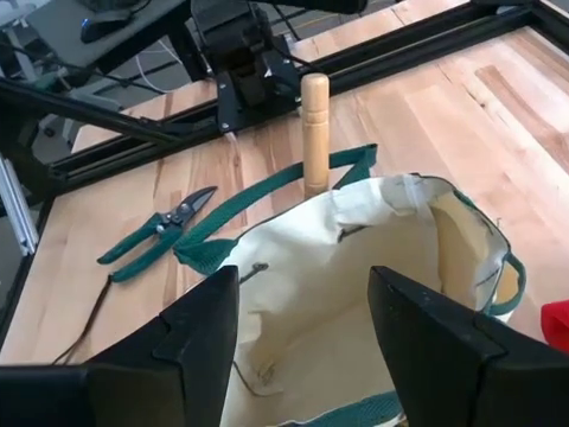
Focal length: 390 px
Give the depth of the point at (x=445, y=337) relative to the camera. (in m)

0.068 metres or so.

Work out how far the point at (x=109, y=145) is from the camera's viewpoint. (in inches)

Maybe 24.3 inches.

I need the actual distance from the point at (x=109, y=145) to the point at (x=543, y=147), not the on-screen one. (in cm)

59.5 centimetres

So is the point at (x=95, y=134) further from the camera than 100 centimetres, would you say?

No

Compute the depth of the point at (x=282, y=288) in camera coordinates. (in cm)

Estimated at 27.5 centimetres.

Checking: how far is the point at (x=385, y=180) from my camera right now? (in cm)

About 23.2 centimetres.

